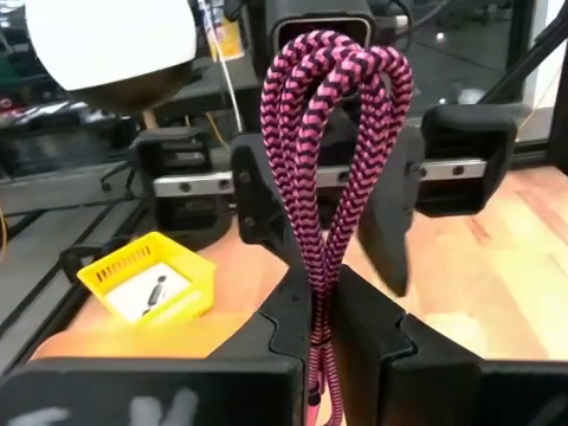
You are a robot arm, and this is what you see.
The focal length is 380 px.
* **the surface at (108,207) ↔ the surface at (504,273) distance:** 2.9 m.
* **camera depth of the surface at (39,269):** 2.3 m.
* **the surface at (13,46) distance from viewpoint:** 3.1 m.
